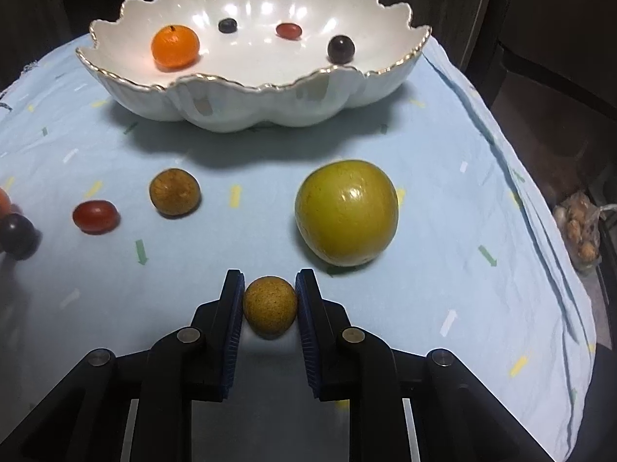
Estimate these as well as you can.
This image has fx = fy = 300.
To push the small brown fruit @ (173, 190) closer to the yellow-green fruit @ (347, 203), which way in the camera image should the gripper shove it, right or left?
Answer: right
In a mirrored copy of the camera image, which side of the yellow-green fruit @ (347, 203) would the small brown fruit @ (173, 190) appear on: right or left?
Answer: right
